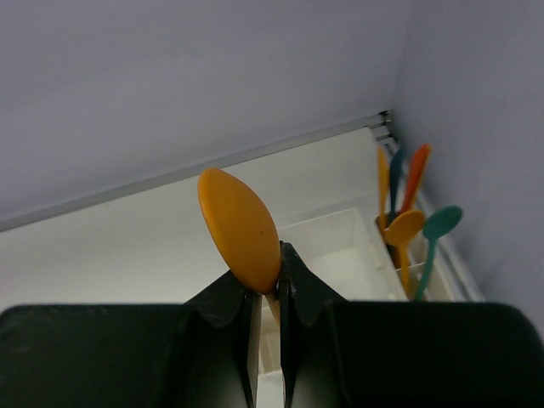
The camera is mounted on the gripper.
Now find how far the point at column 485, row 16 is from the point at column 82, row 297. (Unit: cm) 64.7 cm.
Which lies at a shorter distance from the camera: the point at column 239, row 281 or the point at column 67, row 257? The point at column 239, row 281.
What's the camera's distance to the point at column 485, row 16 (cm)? 34.3 cm.
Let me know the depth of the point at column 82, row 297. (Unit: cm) 52.3 cm.
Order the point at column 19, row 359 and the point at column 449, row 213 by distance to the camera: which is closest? The point at column 19, row 359.
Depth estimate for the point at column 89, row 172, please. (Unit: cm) 58.1 cm.
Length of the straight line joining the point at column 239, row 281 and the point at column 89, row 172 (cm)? 57.8 cm.
